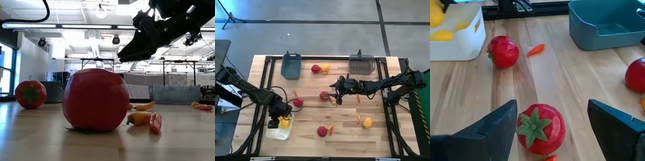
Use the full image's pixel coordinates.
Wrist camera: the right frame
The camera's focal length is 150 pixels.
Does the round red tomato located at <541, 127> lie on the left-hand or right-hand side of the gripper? left
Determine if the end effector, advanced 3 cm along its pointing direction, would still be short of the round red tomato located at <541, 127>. yes
